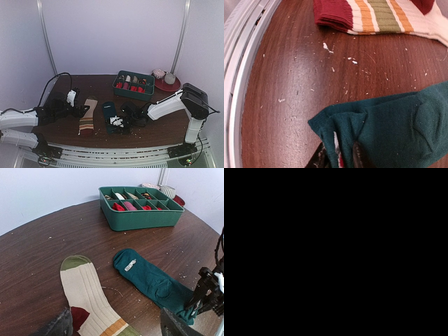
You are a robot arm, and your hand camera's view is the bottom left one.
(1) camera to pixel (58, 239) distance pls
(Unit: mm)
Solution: 348
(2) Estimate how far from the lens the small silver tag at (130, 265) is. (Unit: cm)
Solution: 29.0
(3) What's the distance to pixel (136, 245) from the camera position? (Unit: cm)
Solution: 35.3
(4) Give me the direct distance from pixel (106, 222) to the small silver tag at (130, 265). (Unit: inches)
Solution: 8.0
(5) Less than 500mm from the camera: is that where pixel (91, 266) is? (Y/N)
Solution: Y
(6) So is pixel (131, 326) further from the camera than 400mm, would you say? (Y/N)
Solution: N
